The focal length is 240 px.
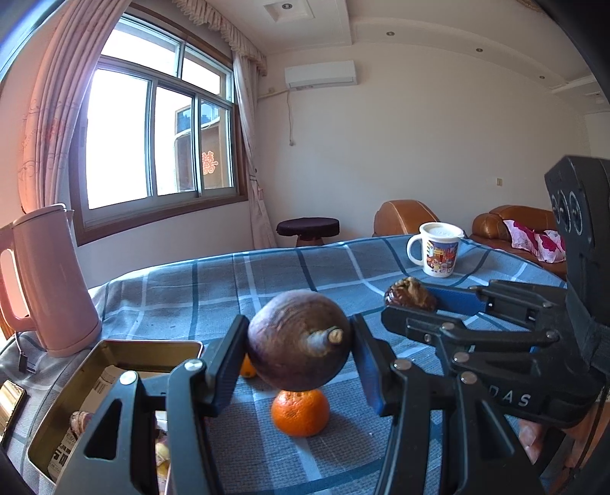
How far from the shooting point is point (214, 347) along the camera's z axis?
88 millimetres

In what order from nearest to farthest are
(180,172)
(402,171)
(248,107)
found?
(180,172) → (248,107) → (402,171)

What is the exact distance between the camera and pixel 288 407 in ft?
0.495

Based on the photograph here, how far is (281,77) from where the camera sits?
6.981ft

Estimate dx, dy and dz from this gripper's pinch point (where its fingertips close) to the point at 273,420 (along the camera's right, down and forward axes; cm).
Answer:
(-2.0, 9.3, 2.2)

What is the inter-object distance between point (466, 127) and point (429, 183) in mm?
906

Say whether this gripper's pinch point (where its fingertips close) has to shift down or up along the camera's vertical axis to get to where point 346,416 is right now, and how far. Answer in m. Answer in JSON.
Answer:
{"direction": "down", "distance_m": 0.101}

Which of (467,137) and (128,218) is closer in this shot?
(128,218)

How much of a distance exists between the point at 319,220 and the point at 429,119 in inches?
68.39

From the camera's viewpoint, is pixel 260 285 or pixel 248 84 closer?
pixel 260 285

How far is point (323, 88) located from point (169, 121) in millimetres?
1719

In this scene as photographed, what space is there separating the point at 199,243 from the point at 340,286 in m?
1.504

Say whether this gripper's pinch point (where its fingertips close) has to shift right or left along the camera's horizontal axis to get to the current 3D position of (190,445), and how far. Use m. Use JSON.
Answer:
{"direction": "left", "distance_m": 0.027}

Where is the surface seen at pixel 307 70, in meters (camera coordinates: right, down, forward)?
(0.102, -2.098, 1.938)

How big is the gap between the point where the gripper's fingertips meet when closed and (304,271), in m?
0.312

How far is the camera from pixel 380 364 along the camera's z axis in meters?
0.077

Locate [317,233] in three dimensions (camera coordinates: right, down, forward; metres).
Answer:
(0.177, -0.249, 2.105)

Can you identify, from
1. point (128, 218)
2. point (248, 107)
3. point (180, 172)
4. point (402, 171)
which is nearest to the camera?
point (128, 218)

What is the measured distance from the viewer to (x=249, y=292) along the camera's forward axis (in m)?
0.396

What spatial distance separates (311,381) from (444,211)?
273.1cm

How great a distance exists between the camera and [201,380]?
0.229 ft

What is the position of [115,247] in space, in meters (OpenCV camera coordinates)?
(-0.942, -0.067, 0.931)

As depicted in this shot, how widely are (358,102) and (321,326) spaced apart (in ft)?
8.902

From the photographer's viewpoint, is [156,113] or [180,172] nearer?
[156,113]

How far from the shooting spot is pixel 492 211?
6.421 ft

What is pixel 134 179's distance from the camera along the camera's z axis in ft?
3.637

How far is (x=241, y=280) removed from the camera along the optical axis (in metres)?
0.413
